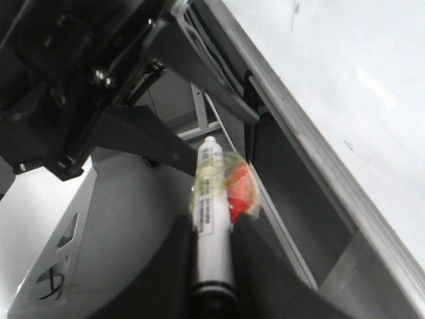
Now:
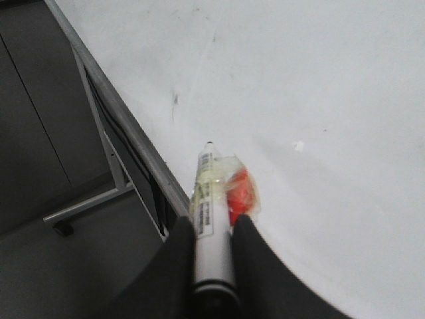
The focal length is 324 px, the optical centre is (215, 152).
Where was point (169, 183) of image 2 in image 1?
[282, 98]
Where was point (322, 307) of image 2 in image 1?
on the gripper
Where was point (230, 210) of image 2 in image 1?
moved
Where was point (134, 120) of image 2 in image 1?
[245, 36]
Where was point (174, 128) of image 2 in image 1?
[293, 40]
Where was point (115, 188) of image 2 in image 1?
[198, 127]
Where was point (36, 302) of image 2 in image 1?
[127, 220]
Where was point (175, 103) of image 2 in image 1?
[296, 12]
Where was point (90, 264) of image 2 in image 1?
[173, 194]
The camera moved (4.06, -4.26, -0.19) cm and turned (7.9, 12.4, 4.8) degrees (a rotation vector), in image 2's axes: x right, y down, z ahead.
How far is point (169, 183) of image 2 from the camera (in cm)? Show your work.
In image 1: (282, 98)
Lens distortion: small
With the camera's turn undone = (282, 98) rotated by (-7.9, -12.4, -4.8) degrees = (208, 142)
Shift in y = 142 - 183 = -41 px
Pixels from centre = 142 - 152 = -10 px
Depth = (focal length * move down - pixels from centre * move ahead) / shift = (324 * (-4.26) - (-10) * (-0.19)) / (-41) = (-1380.24 - 1.9) / (-41) = -1382.14 / (-41) = 33.7 cm
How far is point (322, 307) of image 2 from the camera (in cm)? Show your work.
In image 1: it moves with the camera, so can't triangulate
Depth by eye ≈ 6.3 cm
